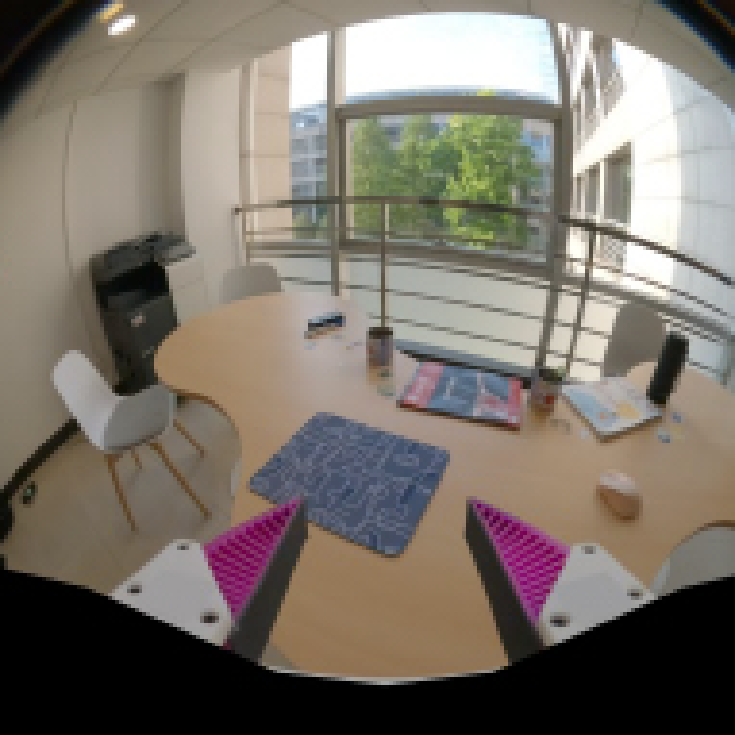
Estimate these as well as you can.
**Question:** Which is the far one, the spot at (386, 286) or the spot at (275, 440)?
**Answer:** spot at (386, 286)

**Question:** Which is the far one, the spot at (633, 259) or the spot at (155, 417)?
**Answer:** spot at (633, 259)

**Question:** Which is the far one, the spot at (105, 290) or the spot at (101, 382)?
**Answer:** spot at (105, 290)

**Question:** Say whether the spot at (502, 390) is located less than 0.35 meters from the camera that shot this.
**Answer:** No

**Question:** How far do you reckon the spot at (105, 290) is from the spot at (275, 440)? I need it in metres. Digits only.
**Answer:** 1.96

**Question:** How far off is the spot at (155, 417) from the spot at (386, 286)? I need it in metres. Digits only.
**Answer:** 1.70

